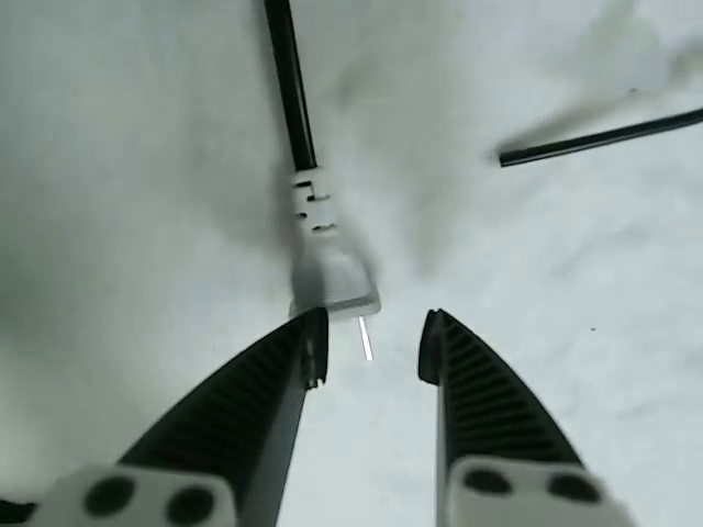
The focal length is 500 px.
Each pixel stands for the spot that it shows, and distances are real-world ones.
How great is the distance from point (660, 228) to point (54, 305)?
0.538 feet

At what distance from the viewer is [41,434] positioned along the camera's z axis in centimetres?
15.3

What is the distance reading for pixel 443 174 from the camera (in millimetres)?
126

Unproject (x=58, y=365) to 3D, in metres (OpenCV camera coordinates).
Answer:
(-0.082, 0.031, 0.143)

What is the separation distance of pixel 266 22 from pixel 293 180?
36 mm

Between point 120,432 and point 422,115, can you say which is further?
point 120,432

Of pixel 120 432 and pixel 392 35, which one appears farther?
pixel 120 432

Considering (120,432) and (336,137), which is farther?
(120,432)

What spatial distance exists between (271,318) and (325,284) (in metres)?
0.020

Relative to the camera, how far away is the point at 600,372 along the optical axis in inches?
5.93

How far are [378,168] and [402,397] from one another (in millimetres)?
71

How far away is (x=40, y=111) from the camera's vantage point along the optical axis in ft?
0.382

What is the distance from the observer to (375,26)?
112mm

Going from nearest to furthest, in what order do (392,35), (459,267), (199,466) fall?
(199,466) → (392,35) → (459,267)

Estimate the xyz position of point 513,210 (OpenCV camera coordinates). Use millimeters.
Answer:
(43, -12, 130)

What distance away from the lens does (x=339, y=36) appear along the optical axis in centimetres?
11.2

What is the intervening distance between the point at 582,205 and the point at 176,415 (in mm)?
109

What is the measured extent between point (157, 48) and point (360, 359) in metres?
0.096

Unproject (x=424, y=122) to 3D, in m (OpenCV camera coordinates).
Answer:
(0.019, -0.032, 0.120)

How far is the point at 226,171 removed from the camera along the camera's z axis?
0.124 meters

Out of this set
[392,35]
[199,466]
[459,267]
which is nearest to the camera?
[199,466]

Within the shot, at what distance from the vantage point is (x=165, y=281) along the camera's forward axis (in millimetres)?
134

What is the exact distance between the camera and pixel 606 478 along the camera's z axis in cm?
16.7
